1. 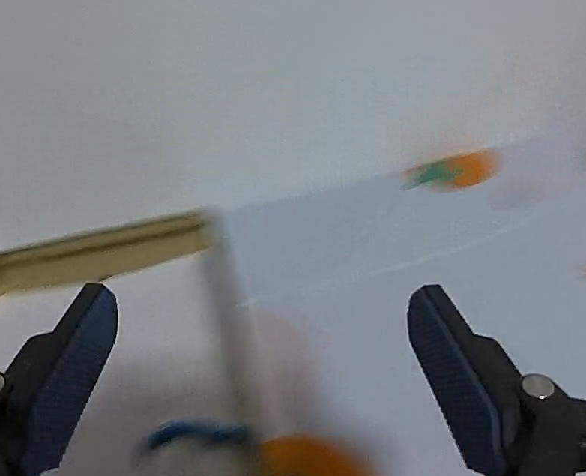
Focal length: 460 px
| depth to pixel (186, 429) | 21 centimetres |
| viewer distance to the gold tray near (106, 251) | 29 centimetres |
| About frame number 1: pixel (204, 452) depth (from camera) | 20 centimetres |
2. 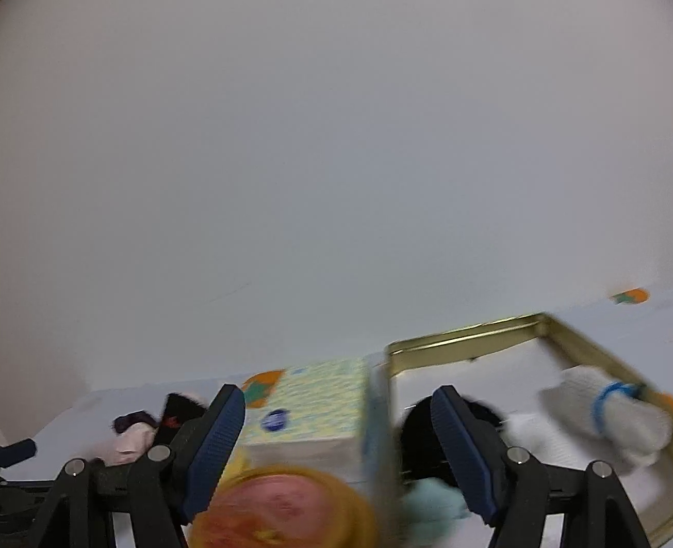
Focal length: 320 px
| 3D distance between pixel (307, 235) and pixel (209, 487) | 34 centimetres |
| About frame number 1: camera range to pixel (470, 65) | 37 centimetres |
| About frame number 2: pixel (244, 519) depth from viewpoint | 13 centimetres |
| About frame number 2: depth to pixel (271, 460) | 19 centimetres |
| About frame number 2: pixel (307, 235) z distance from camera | 39 centimetres |
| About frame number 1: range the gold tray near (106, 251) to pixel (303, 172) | 18 centimetres |
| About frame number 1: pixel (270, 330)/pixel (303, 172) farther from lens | pixel (303, 172) |
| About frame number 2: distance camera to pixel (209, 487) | 7 centimetres |
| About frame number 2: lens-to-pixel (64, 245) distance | 41 centimetres |
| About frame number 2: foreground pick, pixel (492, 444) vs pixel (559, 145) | pixel (492, 444) |
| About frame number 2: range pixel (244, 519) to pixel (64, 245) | 55 centimetres |
